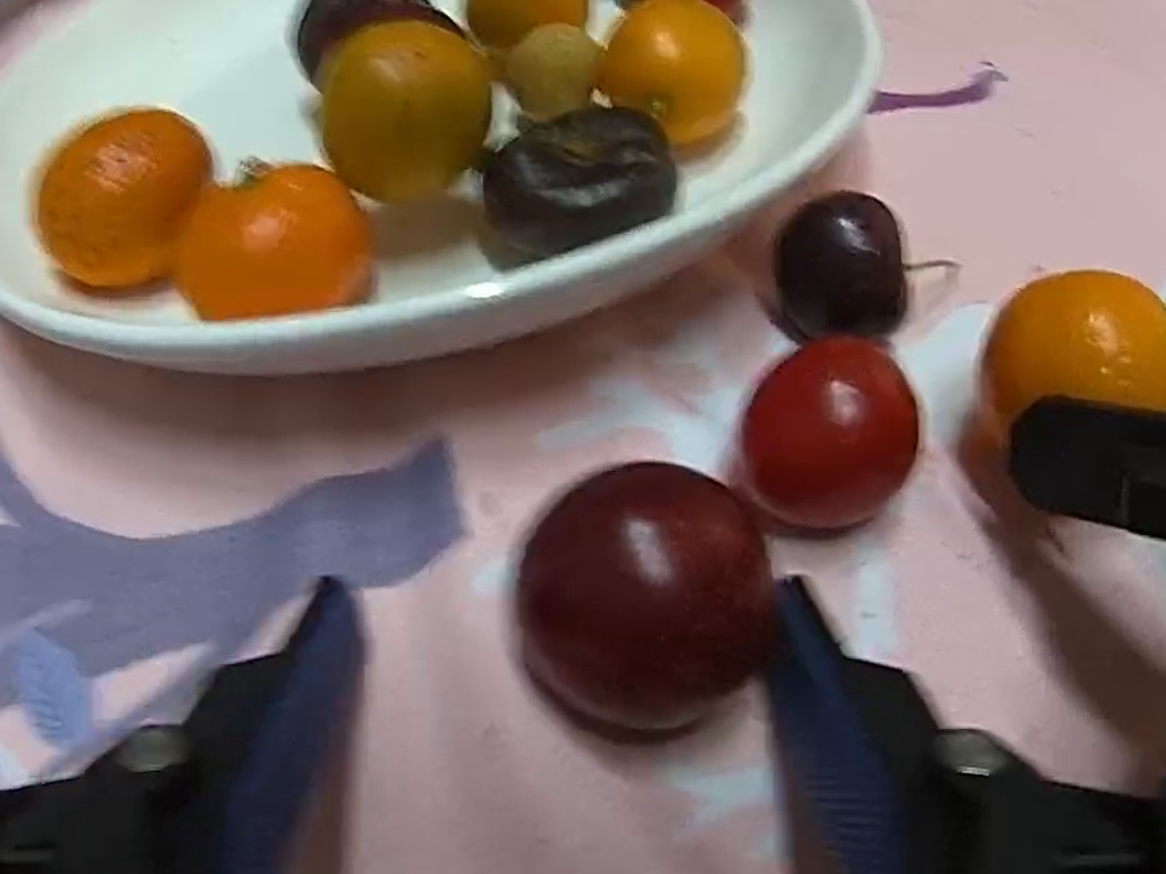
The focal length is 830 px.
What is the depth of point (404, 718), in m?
0.118
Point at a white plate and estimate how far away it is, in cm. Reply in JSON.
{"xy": [829, 117], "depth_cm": 16.0}
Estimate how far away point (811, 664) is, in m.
0.097
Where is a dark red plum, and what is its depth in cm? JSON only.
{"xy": [647, 594], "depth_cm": 9.8}
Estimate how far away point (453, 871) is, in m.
0.102
